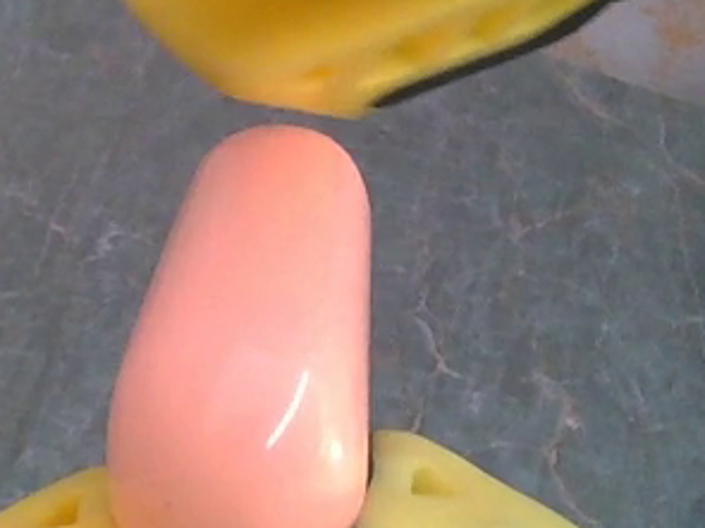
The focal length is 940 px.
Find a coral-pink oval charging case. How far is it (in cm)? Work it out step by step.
Location: (242, 369)
Opposite edges: (111, 423), (366, 426)
Size in pixels = √((366 − 111)² + (426 − 423)²) = 255 px
Physical size ≈ 2.0 cm
Distance from the camera = focal length × physical size / size in pixels = 940 × 2.0 / 255 = 7.4 cm
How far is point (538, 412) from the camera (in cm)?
45.8
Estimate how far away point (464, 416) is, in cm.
45.2
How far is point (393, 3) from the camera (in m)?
0.089
